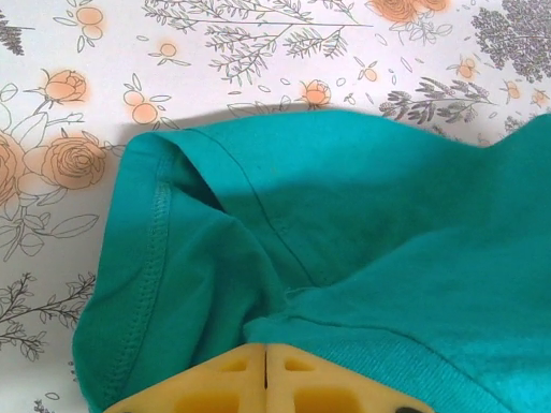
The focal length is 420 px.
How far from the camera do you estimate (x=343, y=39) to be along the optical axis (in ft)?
0.916

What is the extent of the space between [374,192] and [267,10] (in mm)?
136

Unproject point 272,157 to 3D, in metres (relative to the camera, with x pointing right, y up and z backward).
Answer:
(-0.002, 0.024, -0.203)

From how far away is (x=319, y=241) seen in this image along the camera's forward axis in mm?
200

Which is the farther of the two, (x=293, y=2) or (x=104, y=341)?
(x=293, y=2)

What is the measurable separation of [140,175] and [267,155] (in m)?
0.061

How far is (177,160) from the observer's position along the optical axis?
0.187 m

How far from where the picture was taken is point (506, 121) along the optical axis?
12.54 inches

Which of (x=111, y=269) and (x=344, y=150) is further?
(x=344, y=150)

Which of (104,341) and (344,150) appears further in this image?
(344,150)

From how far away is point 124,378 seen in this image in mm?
140

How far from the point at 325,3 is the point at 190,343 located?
239 millimetres

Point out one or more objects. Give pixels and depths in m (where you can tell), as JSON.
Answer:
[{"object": "hemmed sleeve", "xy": [150, 247], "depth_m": 0.157}, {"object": "table", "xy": [6, 83], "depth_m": 0.188}, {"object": "t-shirt", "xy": [426, 264]}]

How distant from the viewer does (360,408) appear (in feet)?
0.220

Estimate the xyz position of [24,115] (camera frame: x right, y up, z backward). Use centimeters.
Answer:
(-11.6, 4.2, -18.7)

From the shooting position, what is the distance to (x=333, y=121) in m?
0.223

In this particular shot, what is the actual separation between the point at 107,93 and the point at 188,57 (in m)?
0.051

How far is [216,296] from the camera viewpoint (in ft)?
0.529
